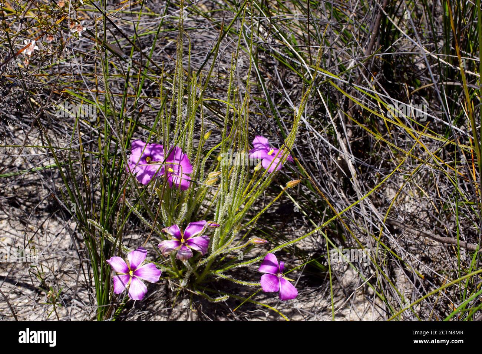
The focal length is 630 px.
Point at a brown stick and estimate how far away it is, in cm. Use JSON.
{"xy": [431, 236], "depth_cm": 55.8}
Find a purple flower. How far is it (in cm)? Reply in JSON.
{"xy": [133, 273], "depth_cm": 48.3}
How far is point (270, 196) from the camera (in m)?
0.628
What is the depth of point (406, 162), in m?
0.625
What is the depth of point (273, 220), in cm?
61.9
